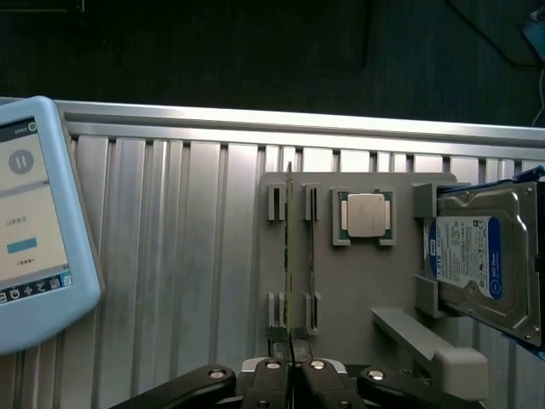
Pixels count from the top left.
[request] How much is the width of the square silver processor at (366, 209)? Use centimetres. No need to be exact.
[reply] about 4 cm
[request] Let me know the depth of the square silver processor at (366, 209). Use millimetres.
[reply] about 334 mm
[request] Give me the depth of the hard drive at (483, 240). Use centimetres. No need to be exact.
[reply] about 25 cm
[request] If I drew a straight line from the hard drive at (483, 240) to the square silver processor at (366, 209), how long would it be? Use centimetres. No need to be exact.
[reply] about 11 cm
